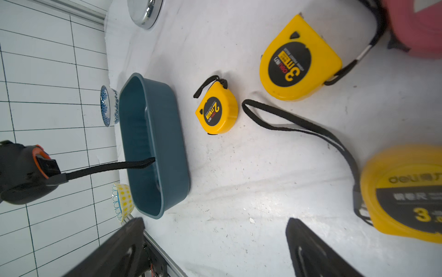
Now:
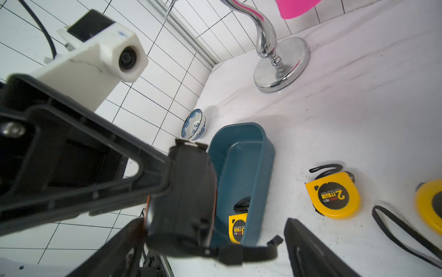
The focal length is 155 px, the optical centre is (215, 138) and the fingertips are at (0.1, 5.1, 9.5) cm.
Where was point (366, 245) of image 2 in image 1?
[250, 141]
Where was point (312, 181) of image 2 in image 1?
[199, 106]
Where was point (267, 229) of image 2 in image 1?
[192, 170]
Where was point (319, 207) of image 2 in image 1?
[208, 129]
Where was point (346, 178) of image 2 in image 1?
[218, 87]
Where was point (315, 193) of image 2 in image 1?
[202, 117]
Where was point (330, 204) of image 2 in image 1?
[212, 122]
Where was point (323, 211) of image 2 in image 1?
[210, 131]
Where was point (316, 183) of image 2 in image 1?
[200, 107]
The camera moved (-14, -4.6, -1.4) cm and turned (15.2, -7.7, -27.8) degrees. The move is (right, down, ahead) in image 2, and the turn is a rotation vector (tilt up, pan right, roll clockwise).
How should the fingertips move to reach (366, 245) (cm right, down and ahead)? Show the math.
Same point in image 1: (250, 141)
Lens distortion: small
With the camera's turn undone = (250, 141) rotated by (-15.2, 7.7, 27.8) degrees = (258, 206)
Parallax in x = 258 − 366 = -108 px
Pixels from centre = 258 − 215 = 43 px
Depth = (focal length × move right − pixels from centre × move ahead) / parallax = (155 × (-14) − 43 × (-1.4)) / (-108) = (-2170 − (-60.2)) / (-108) = -2109.8 / (-108) = 19.5 cm
Right of the camera ≈ 19.1 cm
Down from the camera ≈ 12.6 cm
Offset = (right, down, depth) − fingertips = (19.1, 12.6, 19.5) − (0.1, 5.1, 9.5) = (19.0, 7.5, 10.0) cm
Is that point where the fingertips would close? no
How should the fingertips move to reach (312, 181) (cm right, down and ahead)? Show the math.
Same point in image 1: (199, 106)
Lens distortion: small
With the camera's turn undone = (199, 106) rotated by (-15.2, 7.7, 27.8) degrees = (226, 147)
Parallax in x = 226 − 312 = -86 px
Pixels from centre = 226 − 215 = 11 px
Depth = (focal length × move right − pixels from centre × move ahead) / parallax = (155 × (-14) − 11 × (-1.4)) / (-86) = (-2170 − (-15.4)) / (-86) = -2154.6 / (-86) = 25.1 cm
Right of the camera ≈ 15.9 cm
Down from the camera ≈ 6.4 cm
Offset = (right, down, depth) − fingertips = (15.9, 6.4, 25.1) − (0.1, 5.1, 9.5) = (15.8, 1.3, 15.6) cm
Is that point where the fingertips would close? no
